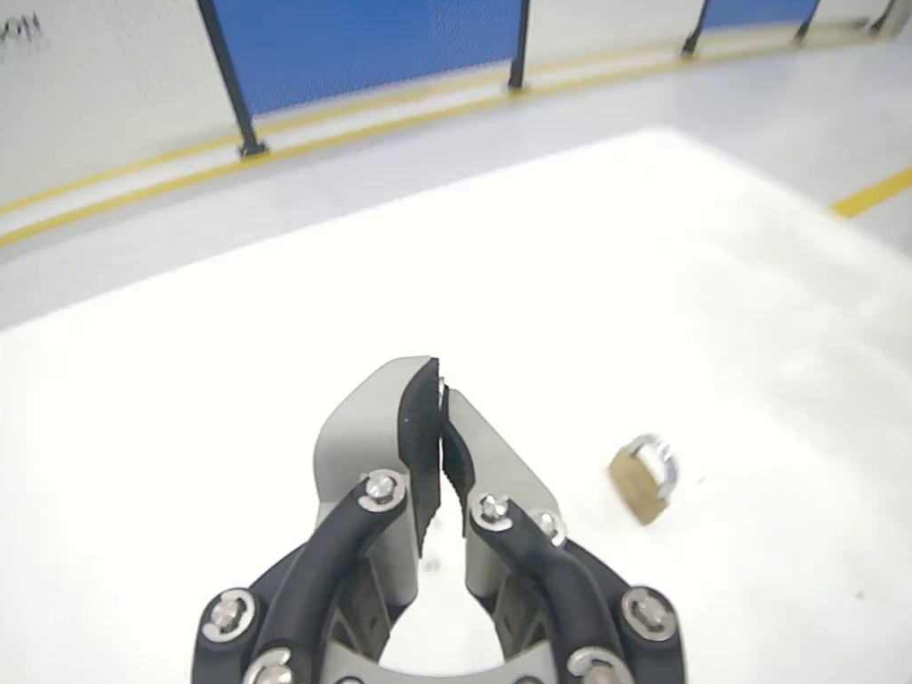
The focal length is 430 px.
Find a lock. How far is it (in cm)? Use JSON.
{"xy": [644, 479], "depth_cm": 26.2}
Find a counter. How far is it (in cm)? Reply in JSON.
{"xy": [180, 369], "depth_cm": 36.4}
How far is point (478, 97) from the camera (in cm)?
214.4
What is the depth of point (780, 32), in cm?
290.3
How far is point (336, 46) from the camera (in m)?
1.756
